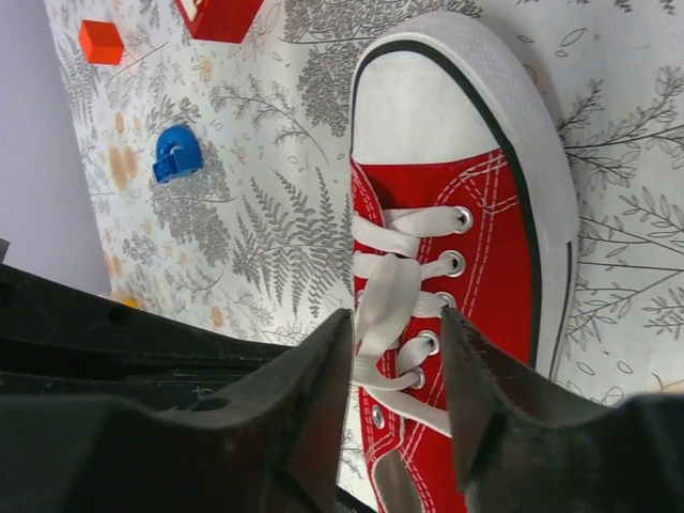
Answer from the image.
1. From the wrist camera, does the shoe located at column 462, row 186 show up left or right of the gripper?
Right
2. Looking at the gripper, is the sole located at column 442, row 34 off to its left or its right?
Right
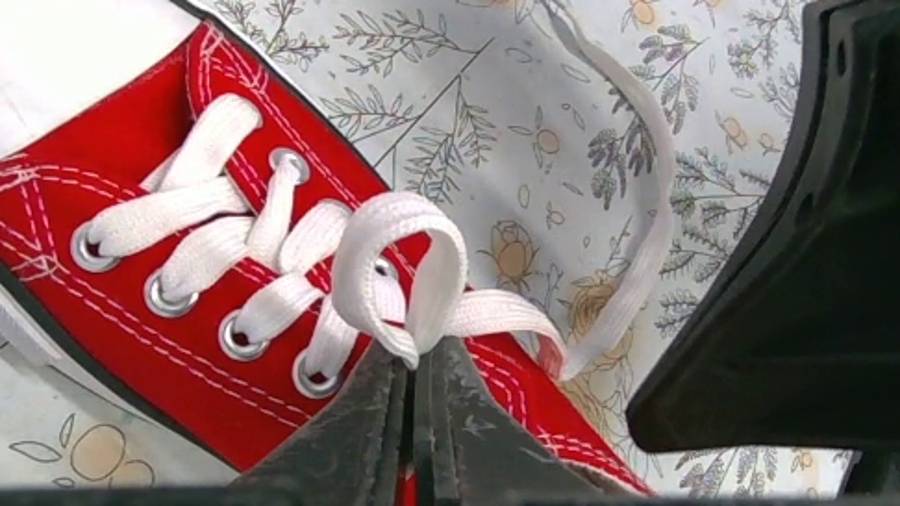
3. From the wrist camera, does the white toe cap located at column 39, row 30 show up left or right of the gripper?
Left
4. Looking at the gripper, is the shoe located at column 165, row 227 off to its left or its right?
Left
